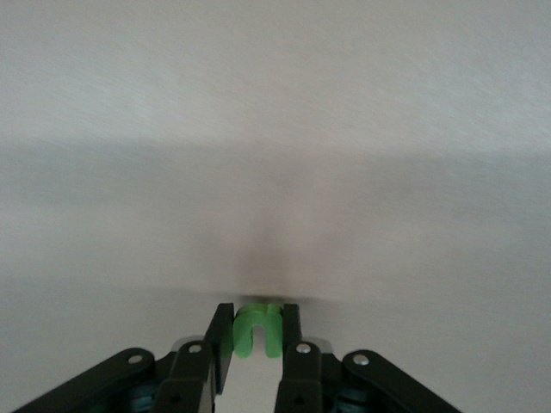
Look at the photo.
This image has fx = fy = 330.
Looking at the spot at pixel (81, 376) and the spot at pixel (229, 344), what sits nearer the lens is the spot at pixel (81, 376).
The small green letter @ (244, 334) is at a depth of 149 millimetres.
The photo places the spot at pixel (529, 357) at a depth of 161 millimetres.
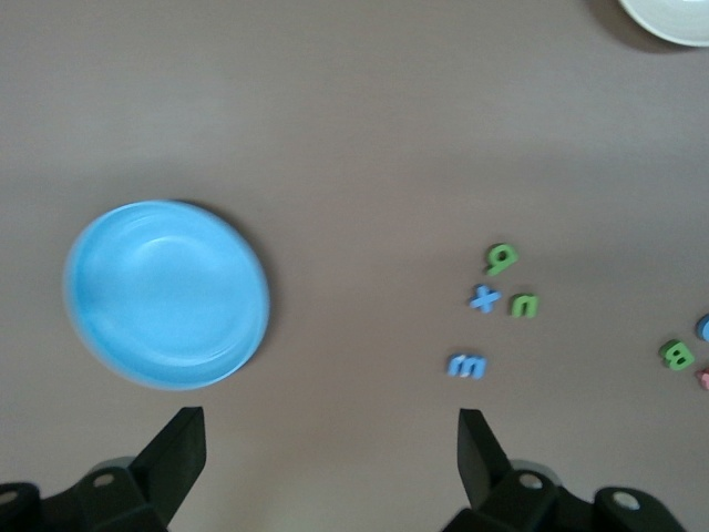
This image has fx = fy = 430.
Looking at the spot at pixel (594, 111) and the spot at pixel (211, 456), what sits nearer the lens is the spot at pixel (594, 111).
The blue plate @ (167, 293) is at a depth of 447 millimetres.
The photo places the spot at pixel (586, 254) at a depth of 439 millimetres.
